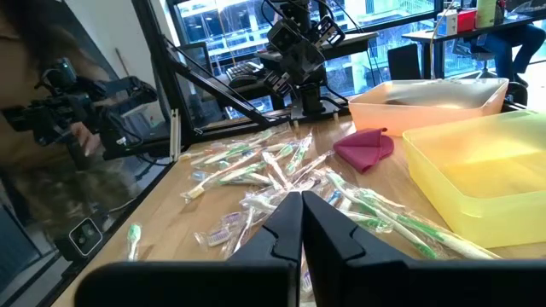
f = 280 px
- Is it left or right that the magenta cloth at 367,146 needs to move in order to be horizontally centred in the image?
A) right
B) left
- B
- Would a person carrying the magenta cloth at 367,146 over to the yellow bin at 476,158 have to move it toward the right or the left side of the photo?
A) right
B) left
- A
